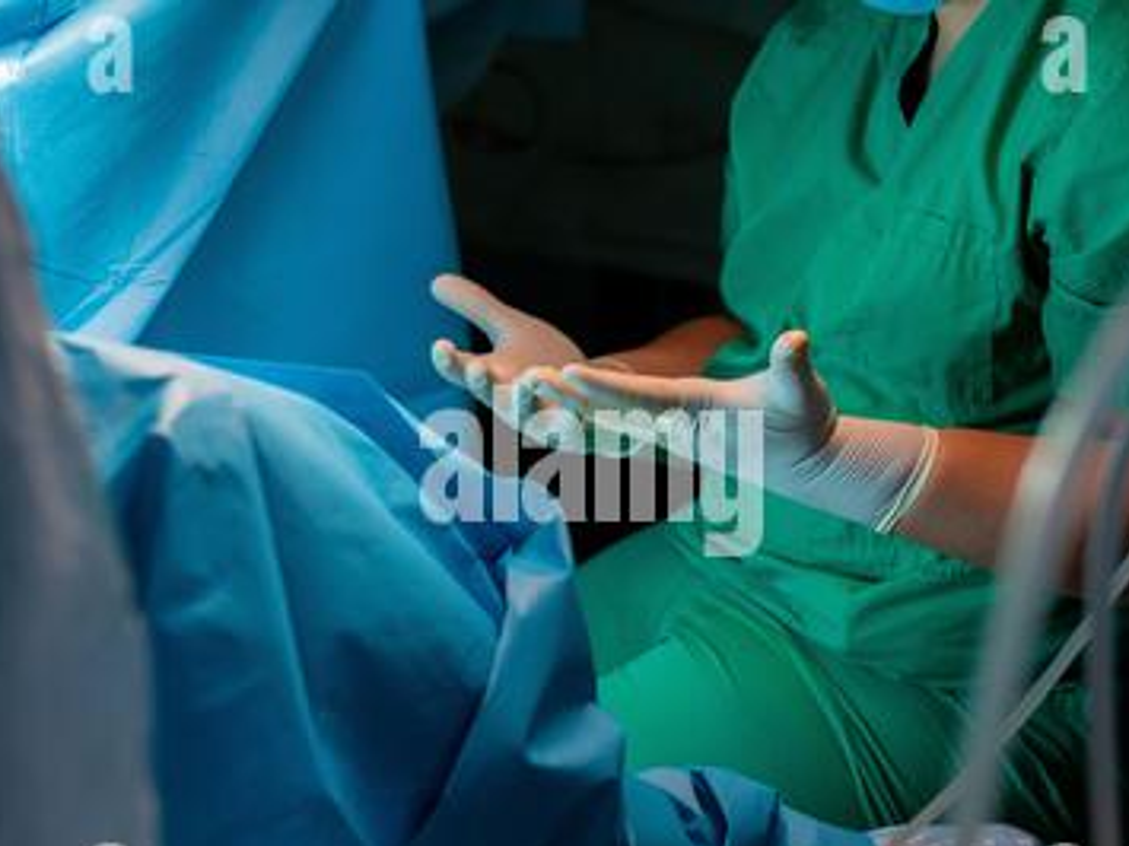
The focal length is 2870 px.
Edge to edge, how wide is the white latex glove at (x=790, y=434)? 10 centimetres.
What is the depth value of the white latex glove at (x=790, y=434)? 184 centimetres.
